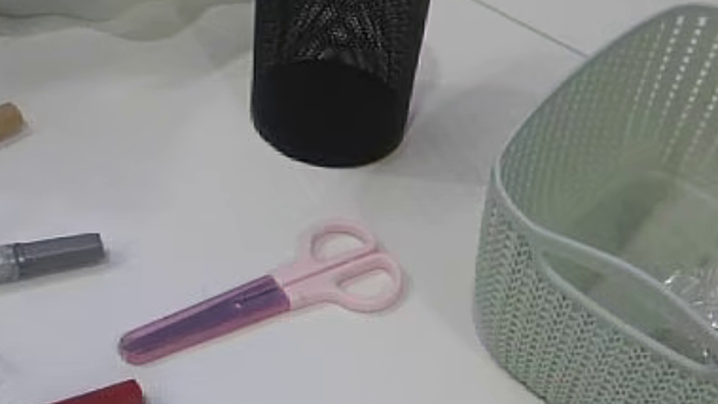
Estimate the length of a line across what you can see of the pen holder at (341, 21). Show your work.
Physical span ≈ 7.7 cm
Edges: (254, 24), (424, 28)
Apparent span = √((424 − 254)² + (28 − 24)²) = 170 px
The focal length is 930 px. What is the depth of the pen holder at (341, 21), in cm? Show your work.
Distance = focal length × physical span / apparent span = 930 × 7.7 / 170 = 42.1 cm
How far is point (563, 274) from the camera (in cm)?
32.6
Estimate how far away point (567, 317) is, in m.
0.332
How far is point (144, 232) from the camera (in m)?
0.405
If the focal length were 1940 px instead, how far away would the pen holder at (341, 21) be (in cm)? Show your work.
Distance = focal length × physical span / apparent span = 1940 × 7.7 / 170 = 87.9 cm
